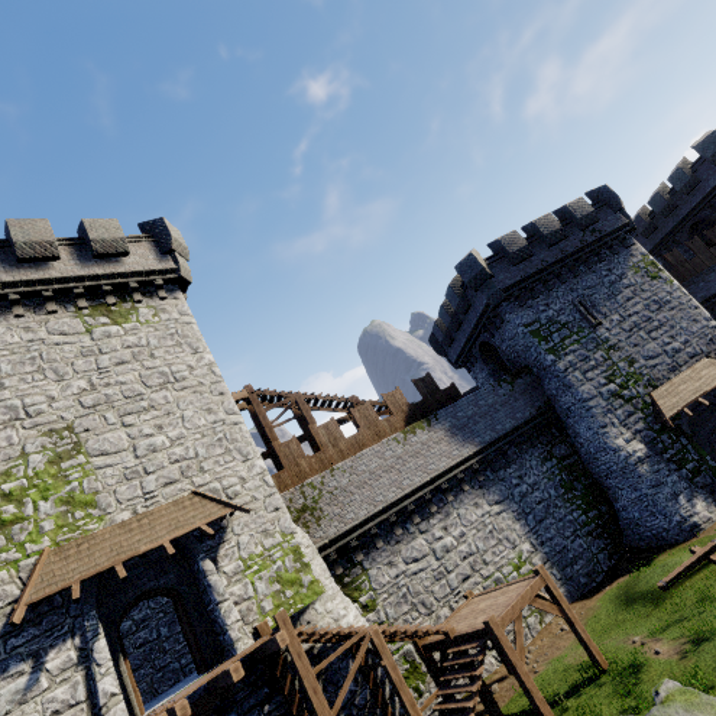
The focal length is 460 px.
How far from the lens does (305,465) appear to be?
21027mm

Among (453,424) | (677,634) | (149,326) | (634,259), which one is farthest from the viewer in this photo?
(634,259)

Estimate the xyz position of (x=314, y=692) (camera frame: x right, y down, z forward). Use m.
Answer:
(-1.12, 8.74, 12.60)

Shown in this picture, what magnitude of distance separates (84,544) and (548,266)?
81.0 ft

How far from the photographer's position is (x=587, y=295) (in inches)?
1014

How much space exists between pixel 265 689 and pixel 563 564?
14.3 m

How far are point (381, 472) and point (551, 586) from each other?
26.5 ft

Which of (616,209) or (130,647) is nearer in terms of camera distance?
(130,647)

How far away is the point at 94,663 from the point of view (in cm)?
1232

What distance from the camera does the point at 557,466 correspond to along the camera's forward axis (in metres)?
23.9

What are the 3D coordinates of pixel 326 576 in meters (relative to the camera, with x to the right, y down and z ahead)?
(-1.10, 7.67, 16.75)

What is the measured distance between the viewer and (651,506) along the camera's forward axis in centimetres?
2141

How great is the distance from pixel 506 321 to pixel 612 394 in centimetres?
648

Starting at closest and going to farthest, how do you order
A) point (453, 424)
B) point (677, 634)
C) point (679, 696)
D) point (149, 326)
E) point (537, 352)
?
1. point (679, 696)
2. point (677, 634)
3. point (149, 326)
4. point (453, 424)
5. point (537, 352)

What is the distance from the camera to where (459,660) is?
14102 mm

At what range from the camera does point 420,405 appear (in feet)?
78.5

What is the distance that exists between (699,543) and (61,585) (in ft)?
76.3

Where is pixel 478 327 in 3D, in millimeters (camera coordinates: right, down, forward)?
(7500, -1937, 28605)

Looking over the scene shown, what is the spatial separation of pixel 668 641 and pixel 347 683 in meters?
9.84

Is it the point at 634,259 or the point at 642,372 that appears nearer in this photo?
the point at 642,372

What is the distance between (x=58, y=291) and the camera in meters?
17.5

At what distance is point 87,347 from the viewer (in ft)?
56.0

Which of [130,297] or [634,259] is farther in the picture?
[634,259]
